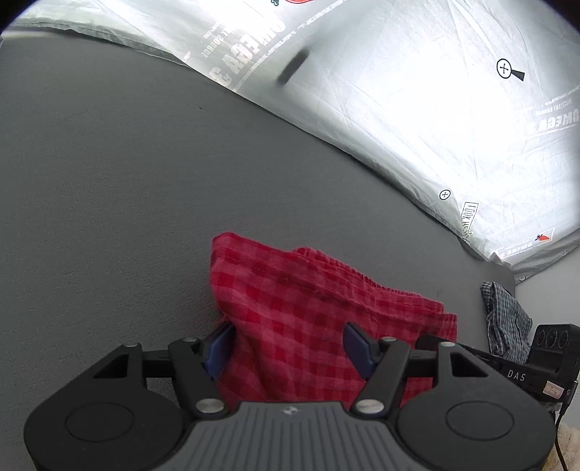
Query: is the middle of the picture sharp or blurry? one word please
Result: sharp
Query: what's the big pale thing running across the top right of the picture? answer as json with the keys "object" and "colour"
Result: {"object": "plastic-like sheet with printed markings", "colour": "white"}
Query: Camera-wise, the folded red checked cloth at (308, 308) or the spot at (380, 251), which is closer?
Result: The folded red checked cloth at (308, 308).
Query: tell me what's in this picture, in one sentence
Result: a red checked cloth lies on a dark grey surface, with black gripper parts at the bottom, a white printed plastic-like sheet along the top right and a bit of dark patterned fabric at the right.
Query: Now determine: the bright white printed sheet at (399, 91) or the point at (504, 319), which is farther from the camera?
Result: The point at (504, 319).
